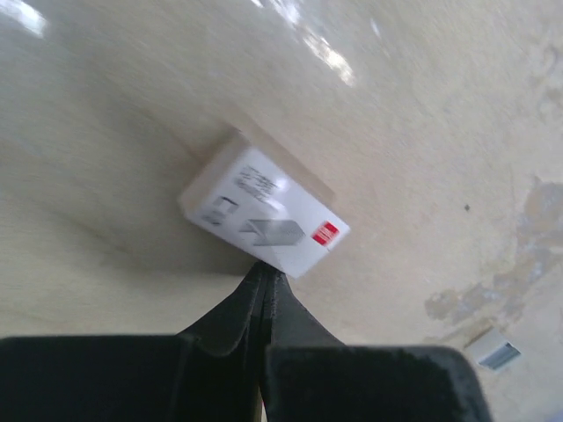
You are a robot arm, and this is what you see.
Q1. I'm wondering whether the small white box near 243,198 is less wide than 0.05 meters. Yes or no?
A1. yes

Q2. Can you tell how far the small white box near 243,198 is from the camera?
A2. around 105 millimeters

